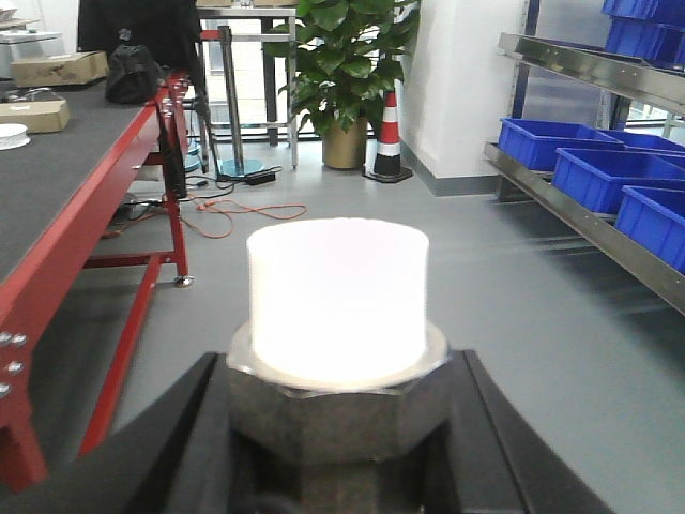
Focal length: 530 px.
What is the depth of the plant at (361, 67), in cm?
298.6
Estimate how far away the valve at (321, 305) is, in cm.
9.9
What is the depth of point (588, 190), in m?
2.010
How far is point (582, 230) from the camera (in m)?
1.991
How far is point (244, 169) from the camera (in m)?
3.067
